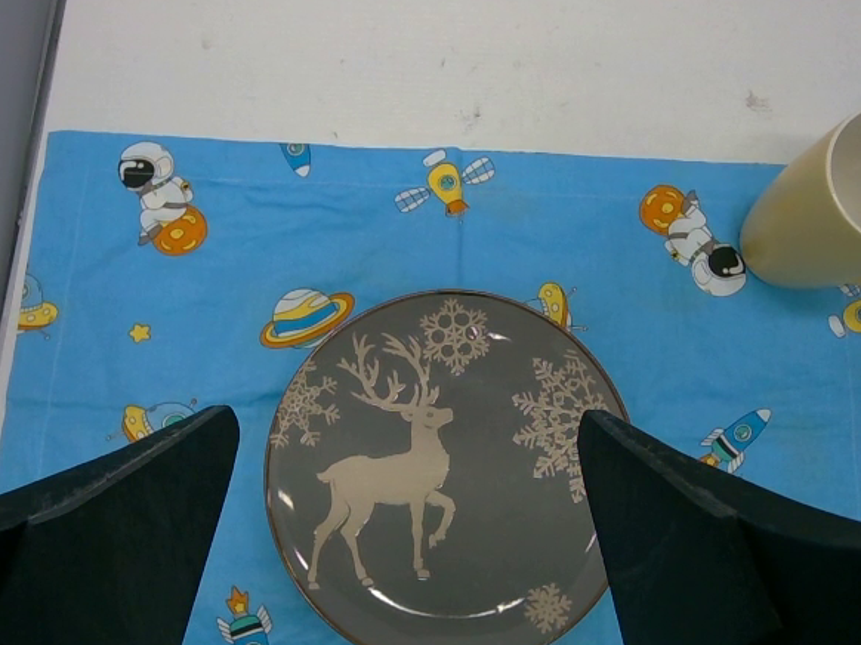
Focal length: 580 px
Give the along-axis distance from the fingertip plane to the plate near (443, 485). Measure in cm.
7.4 cm
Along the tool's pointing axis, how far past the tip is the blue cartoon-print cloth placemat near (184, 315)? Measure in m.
0.162 m
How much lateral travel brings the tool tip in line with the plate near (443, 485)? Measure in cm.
Right: 1.3 cm
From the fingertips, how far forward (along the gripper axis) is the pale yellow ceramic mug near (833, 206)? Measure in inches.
6.0 in
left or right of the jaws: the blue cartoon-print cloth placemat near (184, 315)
Left
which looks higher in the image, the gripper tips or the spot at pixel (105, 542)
The gripper tips
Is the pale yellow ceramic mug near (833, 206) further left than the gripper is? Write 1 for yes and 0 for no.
0
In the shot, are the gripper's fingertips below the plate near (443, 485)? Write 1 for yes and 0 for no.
0
